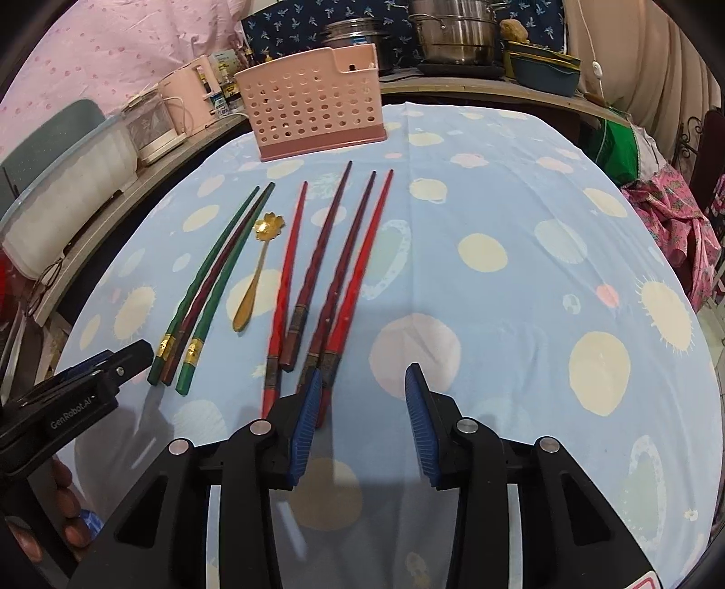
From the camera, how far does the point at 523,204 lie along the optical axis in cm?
19.9

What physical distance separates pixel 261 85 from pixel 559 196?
0.371 metres

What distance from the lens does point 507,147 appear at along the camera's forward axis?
11.00 inches

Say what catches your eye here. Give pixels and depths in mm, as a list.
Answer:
- gold flower-bowled spoon (258, 267): 201 mm
- pale blue spotted tablecloth (520, 217): 189 mm
- pink perforated plastic utensil holder (313, 108): 294 mm

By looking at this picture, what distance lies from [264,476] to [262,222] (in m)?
0.208

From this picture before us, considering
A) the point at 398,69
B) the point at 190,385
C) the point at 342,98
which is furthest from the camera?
the point at 398,69

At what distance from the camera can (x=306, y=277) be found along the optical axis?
182 millimetres

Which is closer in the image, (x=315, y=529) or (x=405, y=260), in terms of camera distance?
(x=315, y=529)

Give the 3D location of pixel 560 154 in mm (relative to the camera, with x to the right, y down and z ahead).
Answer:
(258, -197, 263)

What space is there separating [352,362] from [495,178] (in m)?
0.220

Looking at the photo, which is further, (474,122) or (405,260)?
(474,122)

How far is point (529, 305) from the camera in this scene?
0.466 ft

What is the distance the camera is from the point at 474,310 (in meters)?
0.147

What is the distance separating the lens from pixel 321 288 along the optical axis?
0.177 m

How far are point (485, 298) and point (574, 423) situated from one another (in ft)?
0.282

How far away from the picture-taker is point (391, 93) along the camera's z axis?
0.562m

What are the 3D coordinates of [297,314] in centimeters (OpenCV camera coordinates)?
(-4.0, 0.6, 16.2)

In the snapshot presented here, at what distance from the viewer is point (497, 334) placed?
135 mm
